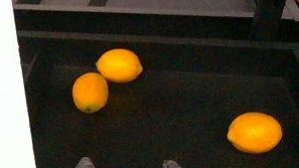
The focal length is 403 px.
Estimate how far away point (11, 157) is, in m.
0.15
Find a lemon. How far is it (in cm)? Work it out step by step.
Pixel: (254, 132)
Edges: (226, 133), (282, 133)
Span in pixels = 282 - 226 = 56 px
Actual span ≈ 8.8 cm
Distance from the camera = focal length · actual span / span in pixels = 403 · 8.8 / 56 = 63.3 cm
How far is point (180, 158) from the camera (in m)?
0.66
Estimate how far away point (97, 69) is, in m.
0.87
